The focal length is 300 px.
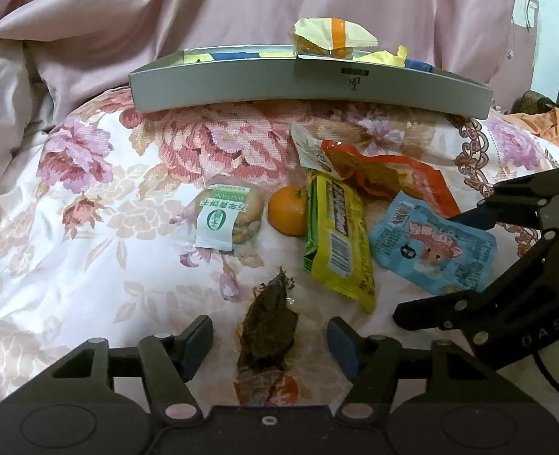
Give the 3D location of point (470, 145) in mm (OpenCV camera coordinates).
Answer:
(206, -93, 269)

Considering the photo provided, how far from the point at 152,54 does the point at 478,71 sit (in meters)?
0.708

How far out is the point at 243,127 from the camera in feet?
0.847

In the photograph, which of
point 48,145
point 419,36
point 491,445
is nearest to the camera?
point 491,445

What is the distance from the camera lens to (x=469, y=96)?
9.17 inches

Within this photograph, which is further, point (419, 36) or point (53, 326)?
point (419, 36)

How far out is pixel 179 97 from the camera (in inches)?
8.49

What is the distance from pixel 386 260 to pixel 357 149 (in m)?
0.126

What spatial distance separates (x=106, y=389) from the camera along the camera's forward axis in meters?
0.058

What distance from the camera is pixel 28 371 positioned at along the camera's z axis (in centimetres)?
10.6

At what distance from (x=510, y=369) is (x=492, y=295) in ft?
0.213

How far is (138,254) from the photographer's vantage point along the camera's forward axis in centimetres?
18.9

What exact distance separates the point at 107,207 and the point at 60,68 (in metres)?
0.252

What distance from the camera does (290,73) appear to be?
0.697ft

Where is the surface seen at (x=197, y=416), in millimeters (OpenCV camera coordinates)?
(-18, 41, 54)

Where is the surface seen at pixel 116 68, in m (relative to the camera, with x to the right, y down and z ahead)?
(-0.242, -0.248, 0.361)

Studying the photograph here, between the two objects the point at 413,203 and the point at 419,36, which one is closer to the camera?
the point at 413,203

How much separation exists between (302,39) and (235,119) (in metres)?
0.103

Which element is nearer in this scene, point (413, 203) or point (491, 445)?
point (491, 445)

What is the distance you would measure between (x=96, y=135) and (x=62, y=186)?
2.45 inches

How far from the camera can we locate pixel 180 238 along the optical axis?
8.00 inches

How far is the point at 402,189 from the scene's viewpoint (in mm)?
242

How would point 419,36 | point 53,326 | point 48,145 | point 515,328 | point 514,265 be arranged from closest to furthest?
1. point 515,328
2. point 514,265
3. point 53,326
4. point 48,145
5. point 419,36
